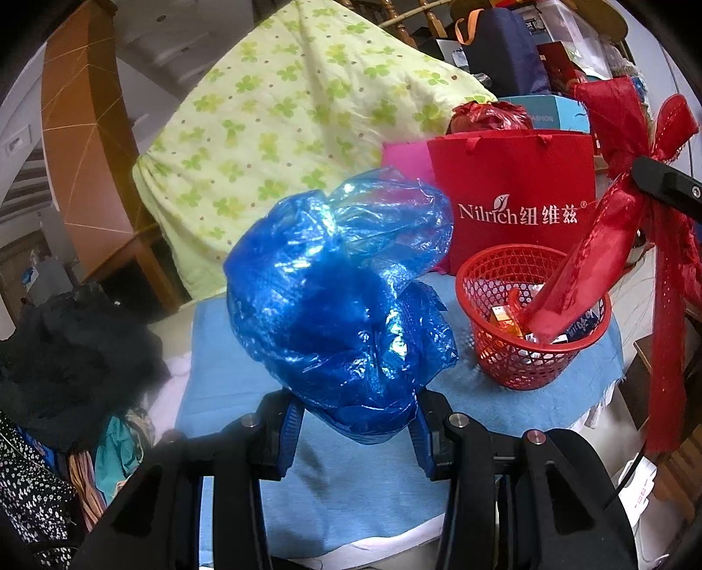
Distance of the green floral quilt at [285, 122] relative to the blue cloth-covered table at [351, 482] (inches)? 49.2
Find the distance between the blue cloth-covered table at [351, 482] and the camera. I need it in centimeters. 30.4
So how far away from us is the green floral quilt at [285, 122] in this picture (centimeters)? 96.5
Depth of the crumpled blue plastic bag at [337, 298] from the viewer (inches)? 3.2
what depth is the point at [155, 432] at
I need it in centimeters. 48.9
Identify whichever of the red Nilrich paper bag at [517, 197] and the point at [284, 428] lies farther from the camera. red Nilrich paper bag at [517, 197]
